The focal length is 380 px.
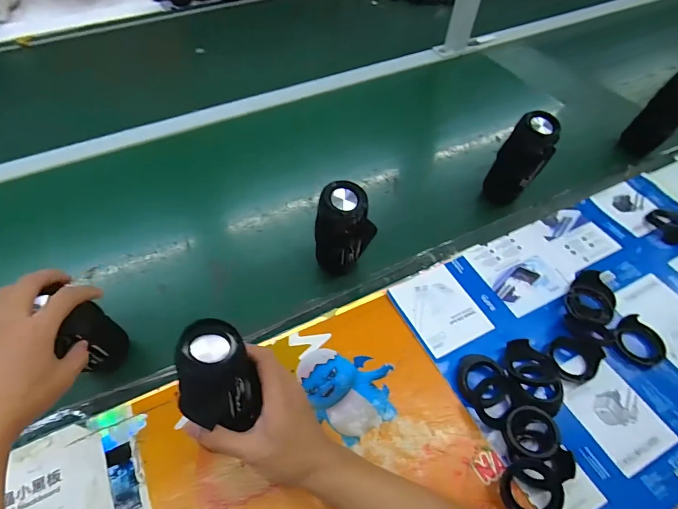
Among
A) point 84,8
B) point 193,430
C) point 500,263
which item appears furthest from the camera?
point 84,8

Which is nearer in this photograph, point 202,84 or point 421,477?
point 421,477

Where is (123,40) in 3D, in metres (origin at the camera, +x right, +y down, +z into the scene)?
(-0.647, -0.637, 1.152)

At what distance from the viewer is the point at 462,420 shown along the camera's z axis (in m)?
0.457

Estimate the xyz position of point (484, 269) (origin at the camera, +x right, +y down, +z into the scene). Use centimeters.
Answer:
(22.0, 2.5, 59.2)

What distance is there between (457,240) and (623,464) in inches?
13.89

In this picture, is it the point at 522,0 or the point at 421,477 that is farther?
the point at 522,0

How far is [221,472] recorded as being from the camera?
411 millimetres

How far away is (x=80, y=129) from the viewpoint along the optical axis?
1.196 meters

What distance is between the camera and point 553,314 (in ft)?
1.803

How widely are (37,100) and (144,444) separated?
45.77 inches

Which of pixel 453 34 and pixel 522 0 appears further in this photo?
pixel 522 0

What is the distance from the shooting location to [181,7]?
1.188 m

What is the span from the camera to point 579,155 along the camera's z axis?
0.897m

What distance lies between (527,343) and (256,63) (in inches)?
52.23

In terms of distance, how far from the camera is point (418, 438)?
0.441 metres

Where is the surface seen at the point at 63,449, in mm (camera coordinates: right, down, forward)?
(-319, 226, 411)

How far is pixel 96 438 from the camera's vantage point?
0.421 metres

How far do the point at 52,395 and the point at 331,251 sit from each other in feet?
1.172

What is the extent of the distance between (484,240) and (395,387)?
291 mm

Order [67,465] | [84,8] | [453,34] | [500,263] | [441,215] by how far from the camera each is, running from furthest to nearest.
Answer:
[84,8] → [453,34] → [441,215] → [500,263] → [67,465]

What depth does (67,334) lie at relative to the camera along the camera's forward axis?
14.98 inches

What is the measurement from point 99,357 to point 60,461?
0.119 meters
